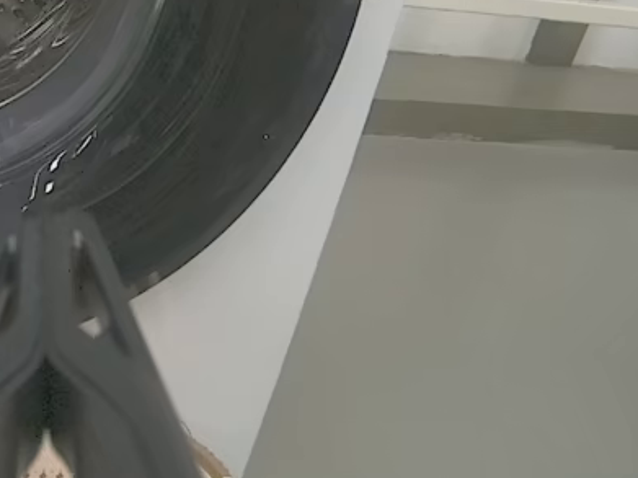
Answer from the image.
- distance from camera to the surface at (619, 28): 1833 mm
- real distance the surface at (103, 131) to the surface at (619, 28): 1608 mm
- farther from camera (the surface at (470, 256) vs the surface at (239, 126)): the surface at (470, 256)
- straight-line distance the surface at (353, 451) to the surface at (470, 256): 446 mm
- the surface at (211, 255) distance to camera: 532 mm
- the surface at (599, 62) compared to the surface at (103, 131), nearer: the surface at (103, 131)
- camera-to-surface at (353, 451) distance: 821 mm
